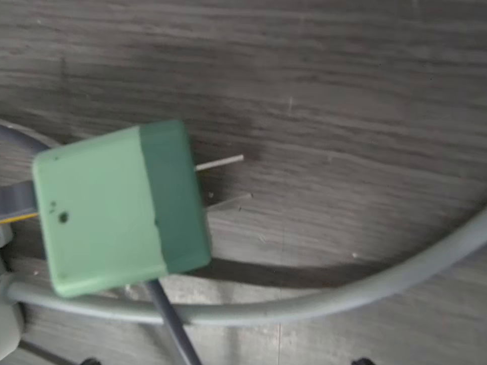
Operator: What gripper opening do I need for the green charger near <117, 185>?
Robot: 0.048 m
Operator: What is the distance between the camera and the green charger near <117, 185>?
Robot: 0.098 m
